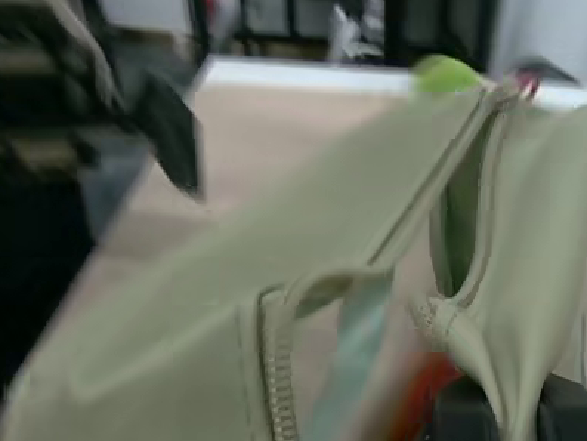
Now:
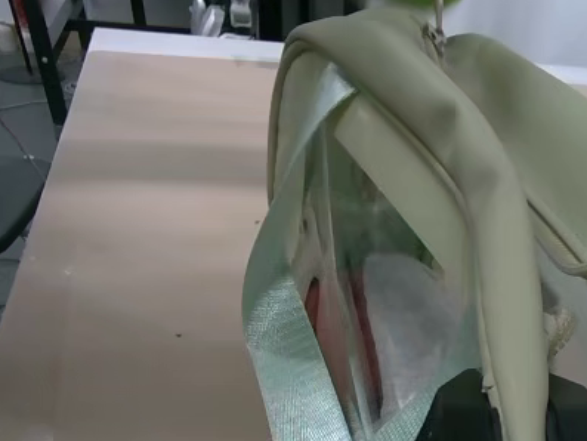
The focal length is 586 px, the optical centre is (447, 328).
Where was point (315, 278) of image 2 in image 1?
hidden
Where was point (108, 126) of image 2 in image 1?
hidden
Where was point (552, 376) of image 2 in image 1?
on the gripper
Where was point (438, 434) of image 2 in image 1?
on the gripper
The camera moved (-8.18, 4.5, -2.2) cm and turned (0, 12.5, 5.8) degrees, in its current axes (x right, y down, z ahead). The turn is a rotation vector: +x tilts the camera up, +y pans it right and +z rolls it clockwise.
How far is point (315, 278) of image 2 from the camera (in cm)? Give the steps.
Same point in image 1: hidden, so can't triangulate
Estimated depth ≈ 19.9 cm
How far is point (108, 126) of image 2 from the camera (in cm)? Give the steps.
Same point in image 1: hidden, so can't triangulate
Estimated depth ≈ 48.0 cm
